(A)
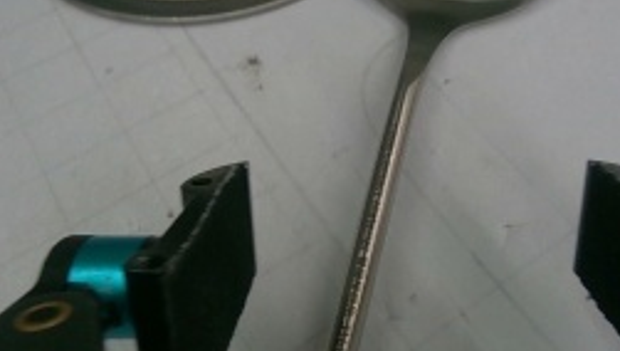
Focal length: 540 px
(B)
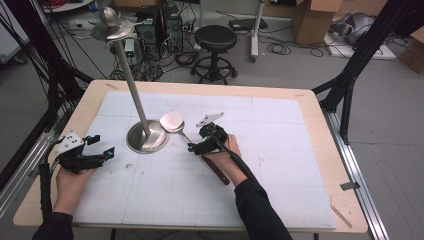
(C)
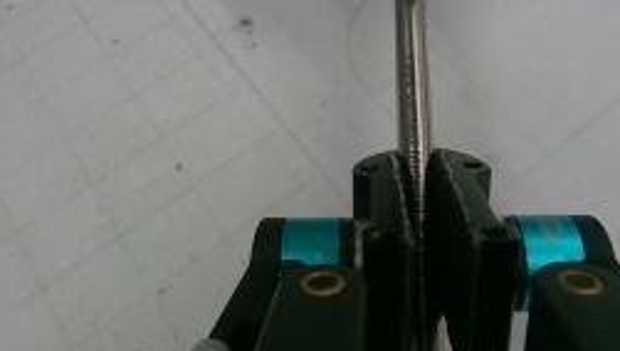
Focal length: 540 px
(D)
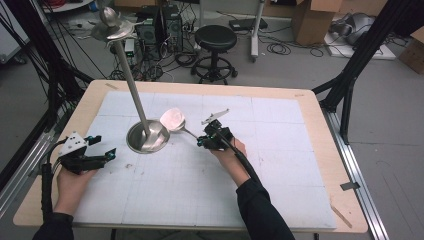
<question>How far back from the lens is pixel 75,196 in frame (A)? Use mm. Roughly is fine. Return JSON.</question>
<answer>{"answer_mm": 149}</answer>
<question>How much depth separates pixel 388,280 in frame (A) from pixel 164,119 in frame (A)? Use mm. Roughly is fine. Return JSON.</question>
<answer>{"answer_mm": 30}</answer>
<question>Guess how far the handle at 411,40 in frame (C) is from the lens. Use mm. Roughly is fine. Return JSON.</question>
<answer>{"answer_mm": 120}</answer>
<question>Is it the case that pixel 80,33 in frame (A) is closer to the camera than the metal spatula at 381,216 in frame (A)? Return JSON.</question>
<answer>{"answer": false}</answer>
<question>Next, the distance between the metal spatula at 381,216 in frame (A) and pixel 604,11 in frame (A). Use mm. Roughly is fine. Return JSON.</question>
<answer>{"answer_mm": 99}</answer>
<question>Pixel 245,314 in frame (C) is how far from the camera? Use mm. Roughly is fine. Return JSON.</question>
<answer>{"answer_mm": 75}</answer>
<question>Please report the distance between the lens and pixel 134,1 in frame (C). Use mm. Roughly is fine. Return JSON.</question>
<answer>{"answer_mm": 190}</answer>
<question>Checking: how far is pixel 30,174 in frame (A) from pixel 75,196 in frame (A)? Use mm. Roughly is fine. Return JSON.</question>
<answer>{"answer_mm": 16}</answer>
